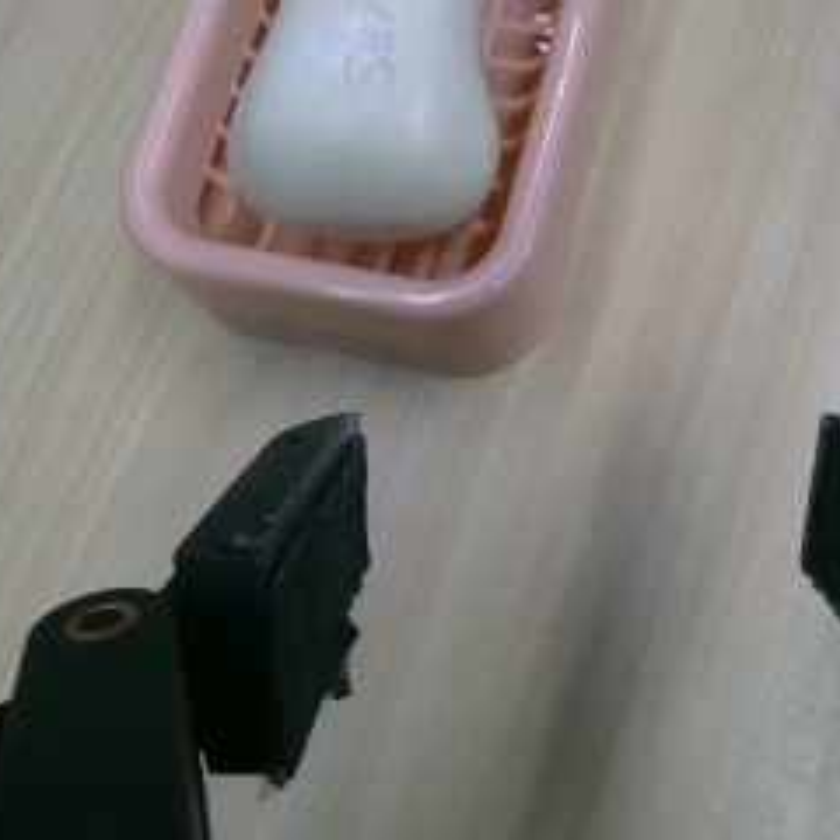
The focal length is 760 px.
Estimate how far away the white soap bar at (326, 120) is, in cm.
13.9
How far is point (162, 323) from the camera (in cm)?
17.6
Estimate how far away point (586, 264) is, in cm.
17.1
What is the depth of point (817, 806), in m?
0.144
